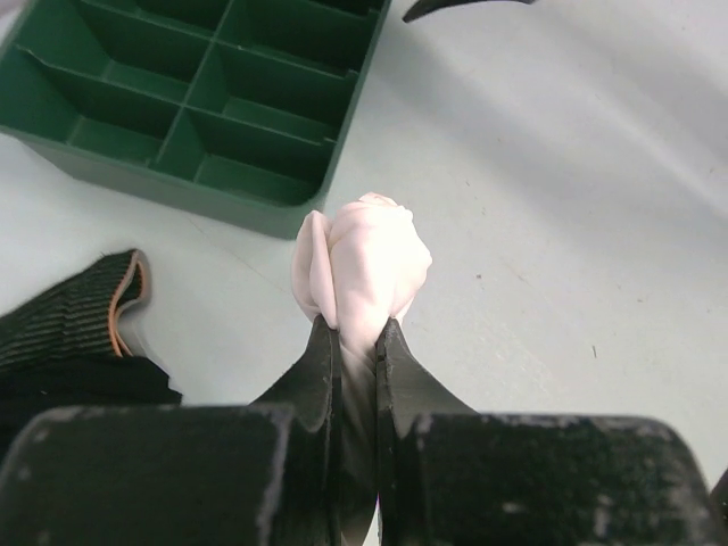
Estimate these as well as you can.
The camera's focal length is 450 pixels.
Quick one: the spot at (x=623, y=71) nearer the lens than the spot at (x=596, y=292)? No
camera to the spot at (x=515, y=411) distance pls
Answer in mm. 350 millimetres
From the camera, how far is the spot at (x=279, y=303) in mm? 352 millimetres
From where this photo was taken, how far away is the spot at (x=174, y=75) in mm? 381 millimetres
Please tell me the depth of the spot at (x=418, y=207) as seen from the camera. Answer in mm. 384 millimetres
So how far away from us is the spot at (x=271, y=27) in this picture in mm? 378 millimetres
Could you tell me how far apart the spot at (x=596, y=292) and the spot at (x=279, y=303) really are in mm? 270 millimetres
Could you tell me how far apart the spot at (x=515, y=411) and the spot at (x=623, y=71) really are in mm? 358 millimetres
